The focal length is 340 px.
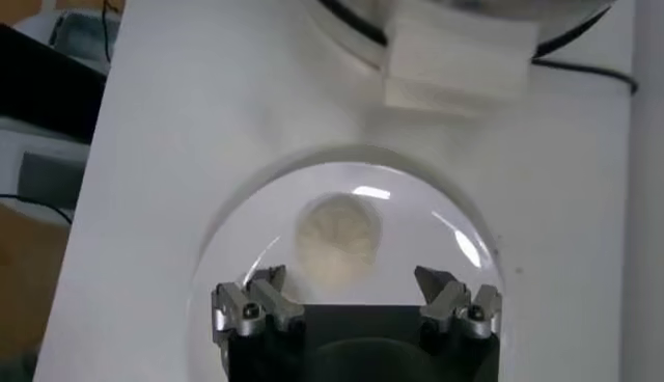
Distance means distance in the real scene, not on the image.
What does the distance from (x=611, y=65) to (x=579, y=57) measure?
0.04m

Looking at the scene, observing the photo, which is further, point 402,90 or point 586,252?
point 586,252

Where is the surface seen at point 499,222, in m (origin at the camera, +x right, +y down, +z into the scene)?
(0.179, 0.033, 0.370)

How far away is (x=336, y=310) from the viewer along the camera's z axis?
0.533 feet

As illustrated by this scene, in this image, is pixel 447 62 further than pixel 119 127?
No

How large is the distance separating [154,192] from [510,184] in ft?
1.26

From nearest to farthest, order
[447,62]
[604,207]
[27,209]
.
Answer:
[447,62] → [604,207] → [27,209]

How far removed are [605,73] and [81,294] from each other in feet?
2.05

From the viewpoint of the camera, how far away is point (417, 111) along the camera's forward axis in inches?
14.92

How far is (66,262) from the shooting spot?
1.103ft

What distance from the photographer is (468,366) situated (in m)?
0.13

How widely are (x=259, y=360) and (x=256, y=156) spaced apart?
0.853 feet

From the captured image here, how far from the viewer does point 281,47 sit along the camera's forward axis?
377mm

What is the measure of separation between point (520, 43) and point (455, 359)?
195mm

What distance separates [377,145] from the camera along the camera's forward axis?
0.37 metres

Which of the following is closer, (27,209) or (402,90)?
(402,90)

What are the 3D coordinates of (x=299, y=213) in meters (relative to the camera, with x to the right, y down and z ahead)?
(-0.037, 0.021, 0.343)

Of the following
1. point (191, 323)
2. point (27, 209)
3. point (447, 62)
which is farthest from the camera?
point (27, 209)

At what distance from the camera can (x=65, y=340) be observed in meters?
0.33

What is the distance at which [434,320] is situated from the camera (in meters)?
0.15

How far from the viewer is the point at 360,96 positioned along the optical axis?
376mm

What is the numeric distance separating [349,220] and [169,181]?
19.1 centimetres

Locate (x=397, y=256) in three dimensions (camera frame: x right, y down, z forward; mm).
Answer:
(64, 67, 352)
